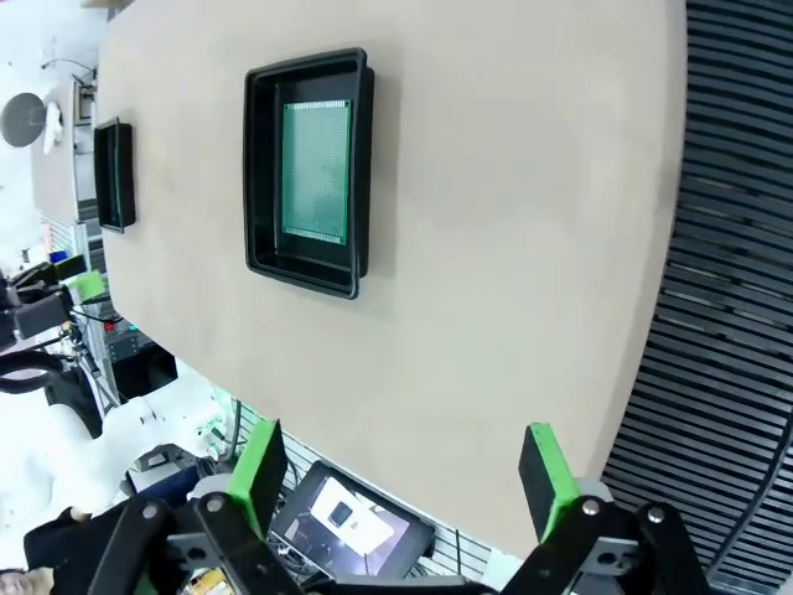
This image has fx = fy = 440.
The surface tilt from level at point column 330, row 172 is 0°.
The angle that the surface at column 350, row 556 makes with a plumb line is 33°.
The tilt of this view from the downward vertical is 40°.
